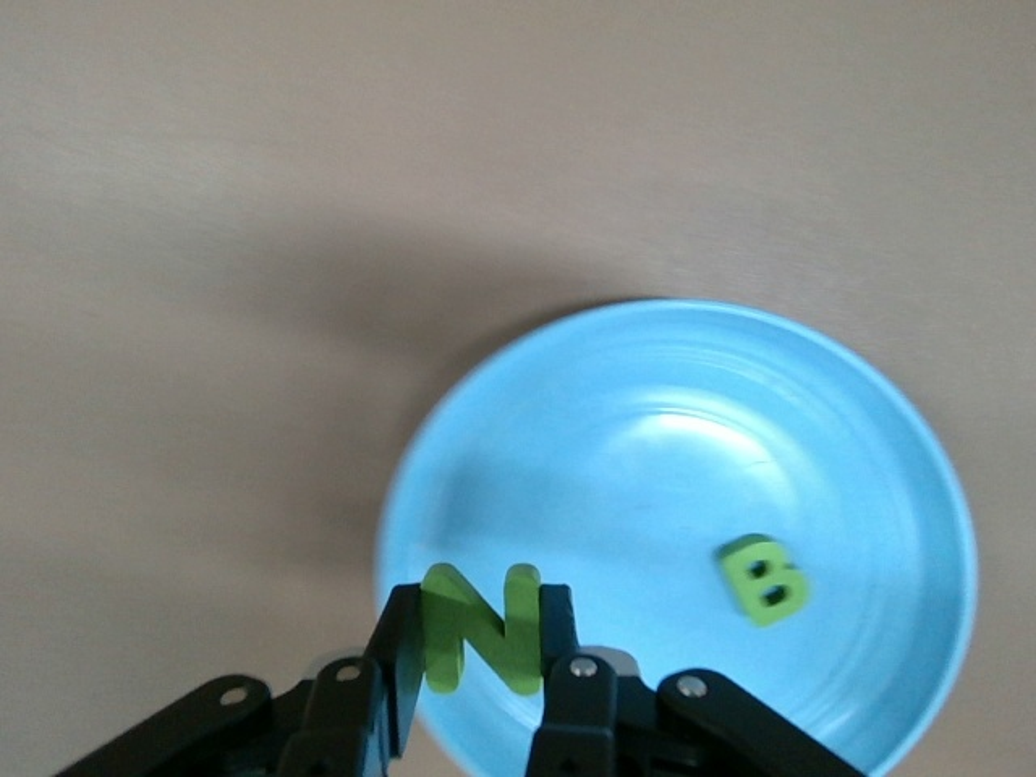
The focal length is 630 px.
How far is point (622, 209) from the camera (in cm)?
21.6
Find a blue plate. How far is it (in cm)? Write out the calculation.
Location: (638, 436)
Edge pixels: (437, 408), (974, 599)
Apparent size = √((974 − 437)² + (599 − 408)²) = 570 px
True size ≈ 18.4 cm
Distance = focal length × true size / apparent size = 630 × 18.4 / 570 = 20.3 cm
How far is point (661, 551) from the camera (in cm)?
22.6
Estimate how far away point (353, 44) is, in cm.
21.6
